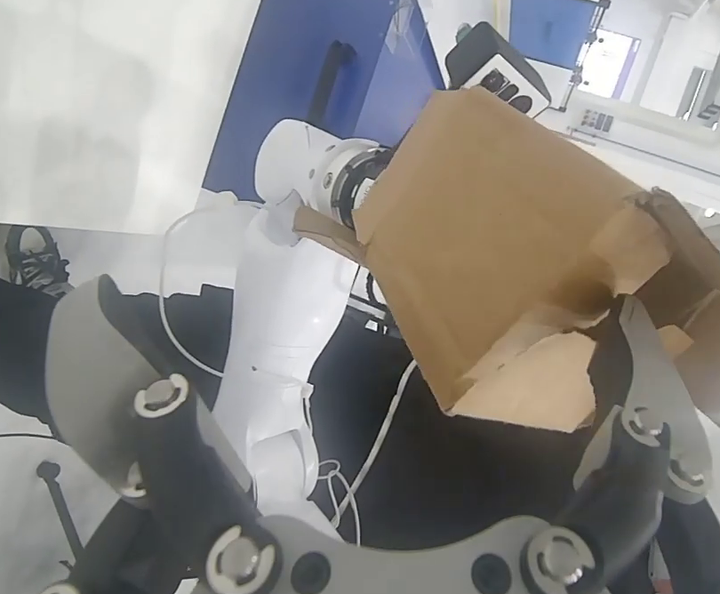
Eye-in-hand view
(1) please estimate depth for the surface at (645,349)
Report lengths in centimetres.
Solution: 9.7 cm.
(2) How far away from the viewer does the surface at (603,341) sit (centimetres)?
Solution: 11.1 cm.
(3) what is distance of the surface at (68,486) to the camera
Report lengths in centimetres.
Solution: 152.5 cm.
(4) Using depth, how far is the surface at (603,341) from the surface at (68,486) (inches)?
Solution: 74.1 in.
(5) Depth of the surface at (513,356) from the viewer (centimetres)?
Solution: 12.3 cm.
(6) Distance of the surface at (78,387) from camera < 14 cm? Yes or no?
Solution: Yes.
